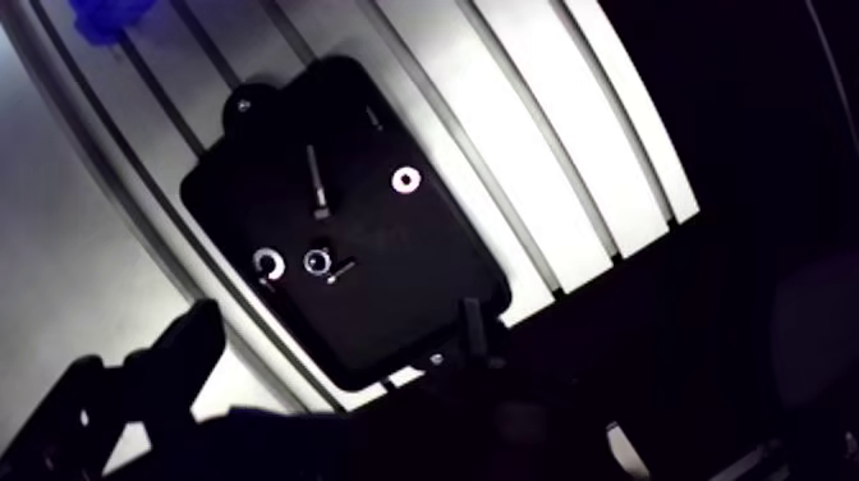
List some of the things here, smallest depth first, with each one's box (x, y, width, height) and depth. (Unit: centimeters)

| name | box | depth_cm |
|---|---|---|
| silver bolt | [307, 145, 23, 74] | 30.3 |
| black plastic tray | [182, 58, 328, 332] | 30.5 |
| metal washer | [391, 166, 31, 28] | 31.2 |
| metal washer | [252, 247, 34, 34] | 33.2 |

